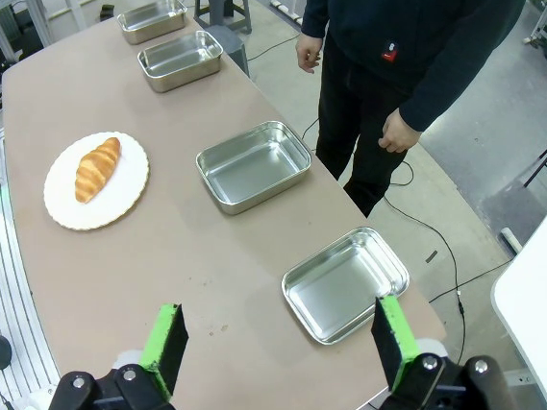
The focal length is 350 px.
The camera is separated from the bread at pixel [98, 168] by 59.0 cm.
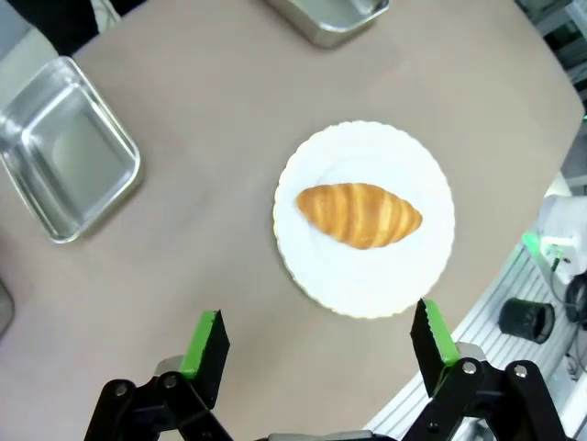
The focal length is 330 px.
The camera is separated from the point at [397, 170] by 37.9 cm.
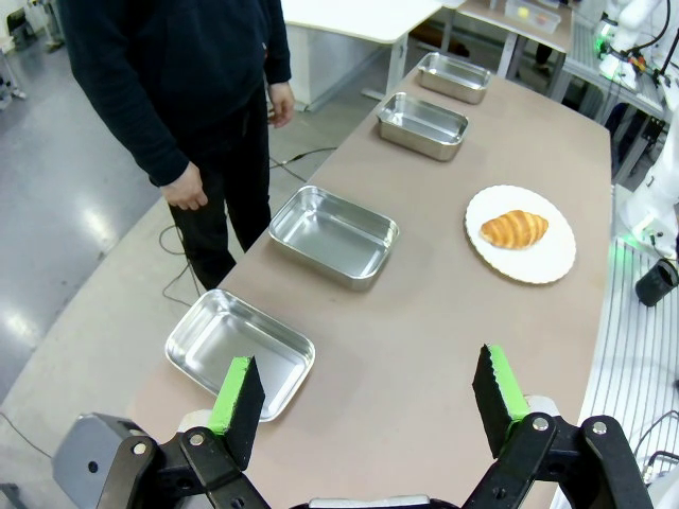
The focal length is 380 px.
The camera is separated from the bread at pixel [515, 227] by 62.4 cm.
